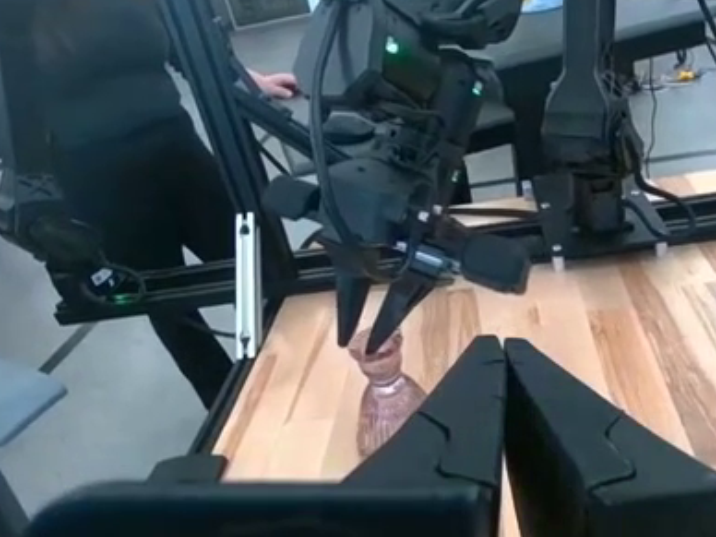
Taking the upright pink holder at (390, 397) as the reference, how far behind it is the surface at (107, 242) in depth?
=> 29.2 cm
What's the distance between the surface at (676, 113) and the surface at (130, 458)?
=> 309.3 cm
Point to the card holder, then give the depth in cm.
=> no card holder in view
